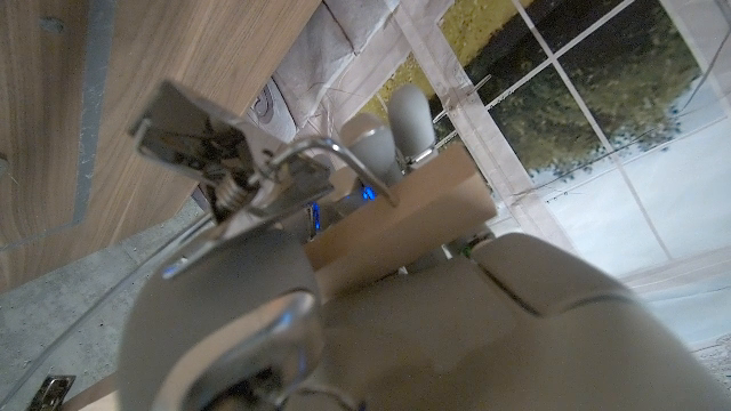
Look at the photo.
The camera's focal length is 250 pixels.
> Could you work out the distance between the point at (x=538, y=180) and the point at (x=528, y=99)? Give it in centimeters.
~9.0 cm
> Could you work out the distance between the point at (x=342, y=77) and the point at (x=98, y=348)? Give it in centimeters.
~76.9 cm
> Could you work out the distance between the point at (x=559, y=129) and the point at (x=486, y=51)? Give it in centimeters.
~11.8 cm
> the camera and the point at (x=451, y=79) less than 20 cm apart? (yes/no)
no
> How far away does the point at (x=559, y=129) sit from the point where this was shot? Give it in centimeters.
Looks like 28.5 cm.
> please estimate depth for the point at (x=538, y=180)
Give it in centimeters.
It's roughly 31.3 cm from the lens.
